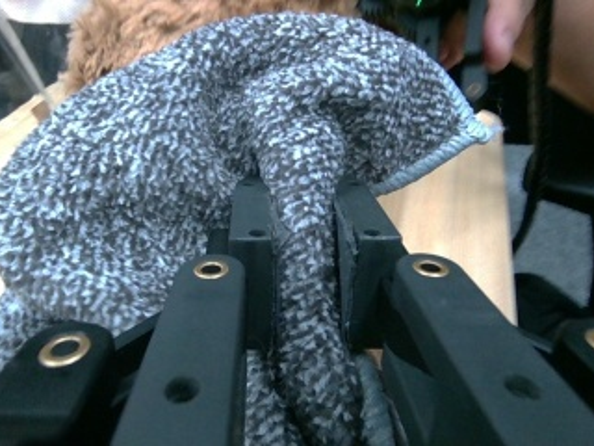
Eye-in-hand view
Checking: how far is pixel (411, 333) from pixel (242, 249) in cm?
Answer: Measured in 3D, the distance from pixel (411, 333) to pixel (242, 249) is 3.6 cm.
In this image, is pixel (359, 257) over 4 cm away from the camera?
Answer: yes
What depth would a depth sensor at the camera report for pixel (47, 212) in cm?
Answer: Pixel (47, 212) lies at roughly 9.4 cm from the camera.
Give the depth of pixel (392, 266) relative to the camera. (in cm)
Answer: Pixel (392, 266) sits 8.7 cm from the camera.
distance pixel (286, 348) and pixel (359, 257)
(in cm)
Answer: Pixel (286, 348) and pixel (359, 257) are 2.6 cm apart.
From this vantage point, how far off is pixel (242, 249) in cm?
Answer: The depth of pixel (242, 249) is 8.3 cm.
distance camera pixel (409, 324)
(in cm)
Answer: By my estimate, pixel (409, 324) is 7.3 cm from the camera.
